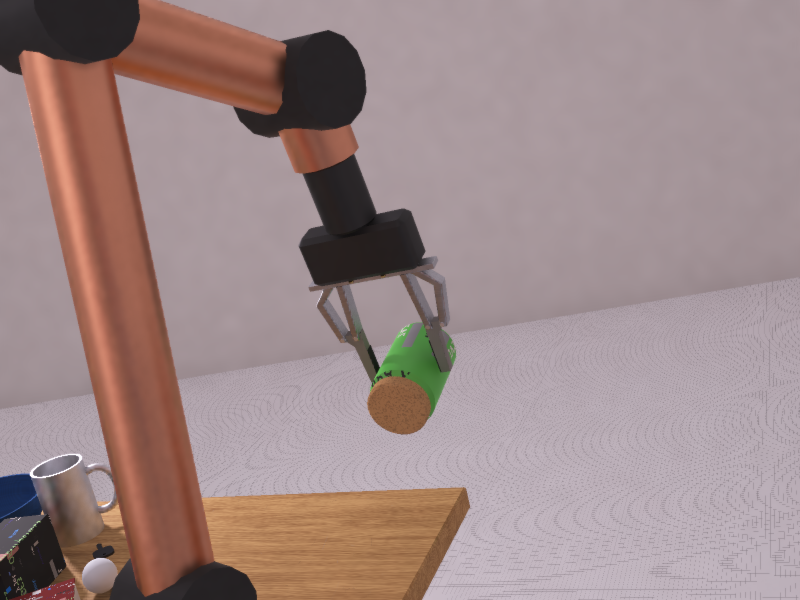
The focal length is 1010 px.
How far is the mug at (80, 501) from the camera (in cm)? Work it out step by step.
Actual span ~ 11.6 cm
Opposite edges: (64, 455), (93, 537)
Span in pixels = sqrt((93 - 64)**2 + (537 - 455)**2) = 87 px
Distance from the camera = focal length * actual span / span in pixels = 1010 * 11.6 / 87 = 134.7 cm
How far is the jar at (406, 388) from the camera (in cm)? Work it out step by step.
Actual span ~ 9.5 cm
Opposite edges: (385, 429), (429, 345)
Span in pixels = sqrt((429 - 385)**2 + (429 - 345)**2) = 95 px
Distance from the camera = focal length * actual span / span in pixels = 1010 * 9.5 / 95 = 101.0 cm
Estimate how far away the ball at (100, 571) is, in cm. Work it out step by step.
Actual span ~ 3.9 cm
Opposite edges: (91, 591), (107, 559)
Span in pixels = sqrt((107 - 91)**2 + (591 - 559)**2) = 36 px
Distance from the camera = focal length * actual span / span in pixels = 1010 * 3.9 / 36 = 109.4 cm
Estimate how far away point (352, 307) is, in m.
0.994
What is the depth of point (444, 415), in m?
3.777
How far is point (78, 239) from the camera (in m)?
0.731
